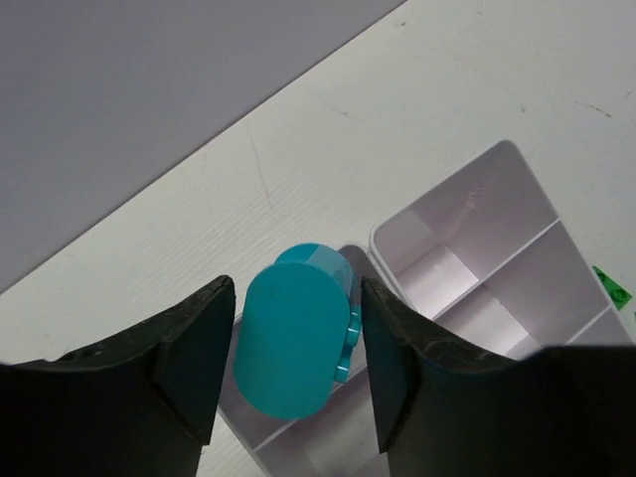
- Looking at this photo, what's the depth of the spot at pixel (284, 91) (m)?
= 0.388
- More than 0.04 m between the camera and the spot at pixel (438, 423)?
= yes
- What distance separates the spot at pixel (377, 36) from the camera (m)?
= 0.407
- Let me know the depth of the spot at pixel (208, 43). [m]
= 0.299
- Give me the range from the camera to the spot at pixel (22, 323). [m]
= 0.320
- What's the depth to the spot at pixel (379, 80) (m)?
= 0.385
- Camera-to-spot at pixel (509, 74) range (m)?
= 0.377
